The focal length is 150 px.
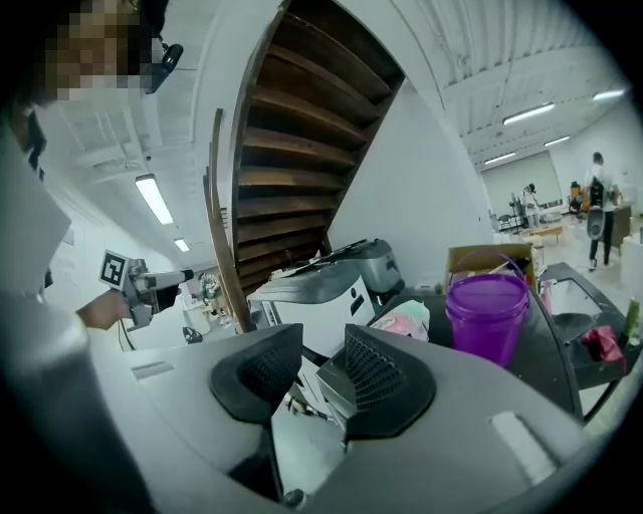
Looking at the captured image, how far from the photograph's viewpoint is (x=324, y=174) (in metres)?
1.44

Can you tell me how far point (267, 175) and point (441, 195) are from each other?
1.43 m

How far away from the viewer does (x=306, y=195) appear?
5.055 ft

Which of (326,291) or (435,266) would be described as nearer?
(326,291)

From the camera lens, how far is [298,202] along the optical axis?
4.815ft

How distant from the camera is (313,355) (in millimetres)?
616

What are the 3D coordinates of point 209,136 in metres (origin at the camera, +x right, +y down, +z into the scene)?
(-1.008, -1.034, 0.952)

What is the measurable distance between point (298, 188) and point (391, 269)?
109.8 centimetres

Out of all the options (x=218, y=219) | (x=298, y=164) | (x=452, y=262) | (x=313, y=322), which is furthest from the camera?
(x=218, y=219)

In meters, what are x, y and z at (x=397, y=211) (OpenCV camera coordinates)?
(0.707, -0.402, 1.355)

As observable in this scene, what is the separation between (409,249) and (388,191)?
23.76 inches

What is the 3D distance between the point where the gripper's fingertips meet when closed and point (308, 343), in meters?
0.62

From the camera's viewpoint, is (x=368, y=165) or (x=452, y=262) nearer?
(x=452, y=262)

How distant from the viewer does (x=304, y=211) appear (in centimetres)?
156.3

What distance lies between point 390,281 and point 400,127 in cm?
141.8

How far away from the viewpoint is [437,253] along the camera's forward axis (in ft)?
3.90

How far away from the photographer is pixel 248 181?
946mm

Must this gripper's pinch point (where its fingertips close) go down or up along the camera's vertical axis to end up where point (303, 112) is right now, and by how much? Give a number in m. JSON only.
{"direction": "up", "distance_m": 0.976}

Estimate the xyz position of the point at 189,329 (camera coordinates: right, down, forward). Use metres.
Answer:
(-3.188, 1.826, 2.682)

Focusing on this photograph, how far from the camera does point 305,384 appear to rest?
0.67 m

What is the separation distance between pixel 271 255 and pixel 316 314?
4.768ft

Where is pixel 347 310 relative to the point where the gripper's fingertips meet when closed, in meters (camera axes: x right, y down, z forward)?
(0.113, 0.211, 0.558)

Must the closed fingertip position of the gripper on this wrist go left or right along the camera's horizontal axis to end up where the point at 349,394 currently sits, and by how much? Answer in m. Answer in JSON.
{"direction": "right", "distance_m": 0.065}

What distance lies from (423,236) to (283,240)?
4.944 feet

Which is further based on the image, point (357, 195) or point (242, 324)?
point (357, 195)

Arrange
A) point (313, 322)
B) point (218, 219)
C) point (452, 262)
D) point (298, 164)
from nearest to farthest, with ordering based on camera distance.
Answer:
1. point (313, 322)
2. point (452, 262)
3. point (298, 164)
4. point (218, 219)

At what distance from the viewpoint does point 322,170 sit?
1385mm
